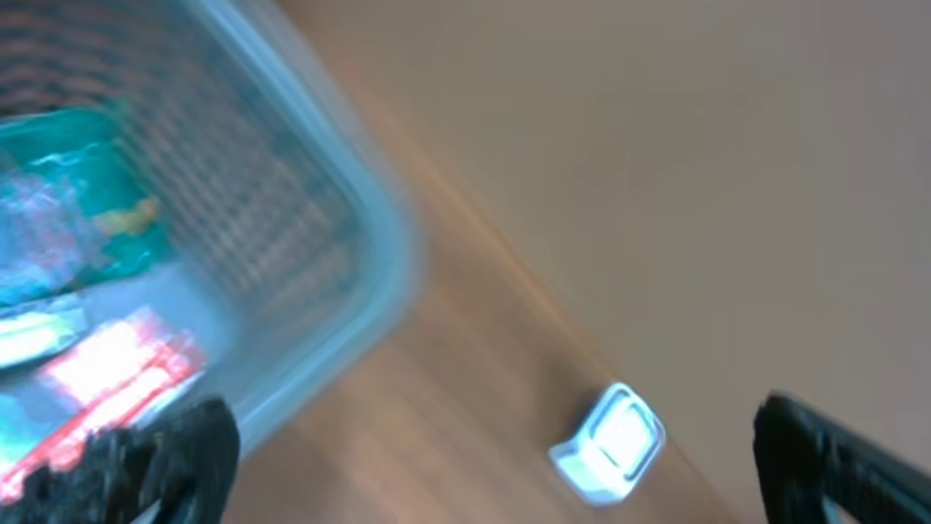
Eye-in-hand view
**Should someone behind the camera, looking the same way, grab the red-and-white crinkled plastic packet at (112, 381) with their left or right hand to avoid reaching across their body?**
left

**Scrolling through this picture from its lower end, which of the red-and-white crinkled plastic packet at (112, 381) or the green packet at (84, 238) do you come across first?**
the red-and-white crinkled plastic packet

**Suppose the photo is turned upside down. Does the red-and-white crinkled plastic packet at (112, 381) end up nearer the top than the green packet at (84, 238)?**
yes

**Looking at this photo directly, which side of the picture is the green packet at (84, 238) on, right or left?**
left

